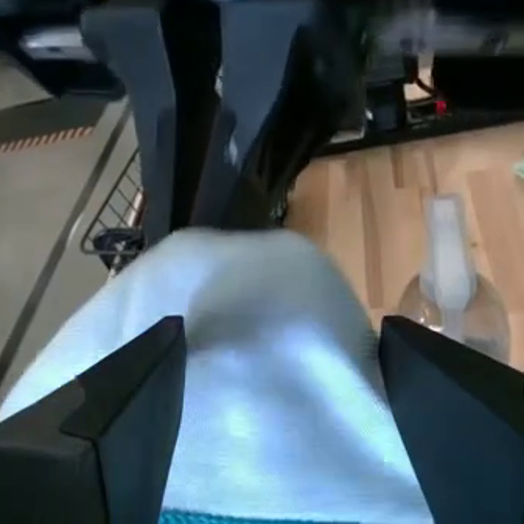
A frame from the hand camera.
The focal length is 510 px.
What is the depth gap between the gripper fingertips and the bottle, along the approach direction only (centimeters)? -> 12.9
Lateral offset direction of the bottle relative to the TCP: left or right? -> right
